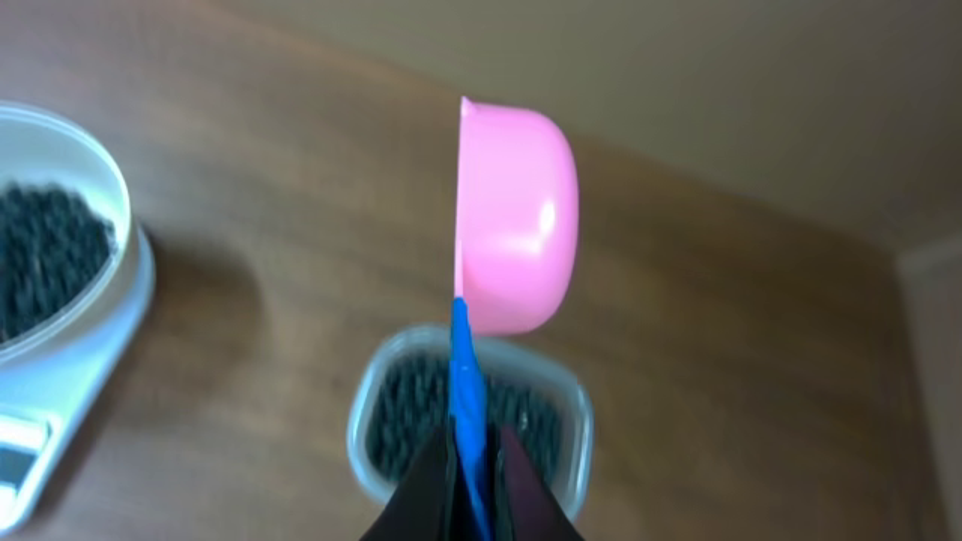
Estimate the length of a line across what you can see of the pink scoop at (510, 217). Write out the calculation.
Actual span ≈ 3.0 cm
Opposite edges: (458, 215), (576, 220)
Apparent span = √((576 − 458)² + (220 − 215)²) = 118 px
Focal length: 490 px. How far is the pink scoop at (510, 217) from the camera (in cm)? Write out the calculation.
Depth = focal length × actual span ÷ apparent span = 490 × 3.0 ÷ 118 = 12.5 cm
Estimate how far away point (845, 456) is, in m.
0.469
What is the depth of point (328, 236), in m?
0.431
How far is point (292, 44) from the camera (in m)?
0.511
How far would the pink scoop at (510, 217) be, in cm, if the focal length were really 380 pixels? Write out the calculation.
Depth = focal length × actual span ÷ apparent span = 380 × 3.0 ÷ 118 = 9.7 cm
